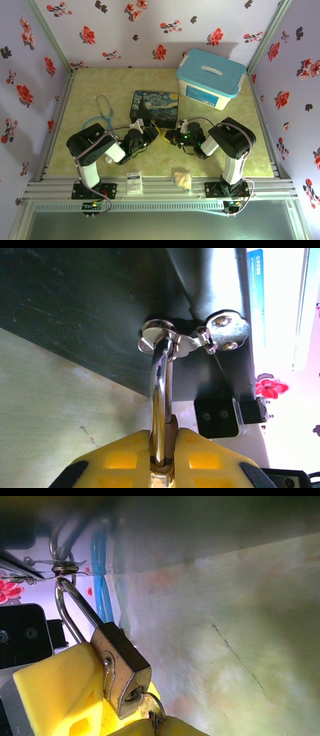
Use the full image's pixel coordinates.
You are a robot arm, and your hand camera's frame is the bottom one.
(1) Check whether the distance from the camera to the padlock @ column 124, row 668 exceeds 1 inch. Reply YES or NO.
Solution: YES
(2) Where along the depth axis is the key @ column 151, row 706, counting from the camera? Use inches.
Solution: 3.8 inches
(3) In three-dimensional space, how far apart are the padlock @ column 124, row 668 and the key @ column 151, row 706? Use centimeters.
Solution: 1.9 centimeters
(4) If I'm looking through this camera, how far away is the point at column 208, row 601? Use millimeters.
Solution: 124 millimeters
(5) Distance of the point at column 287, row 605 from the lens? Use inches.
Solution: 3.2 inches
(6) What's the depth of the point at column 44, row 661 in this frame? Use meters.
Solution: 0.101 meters
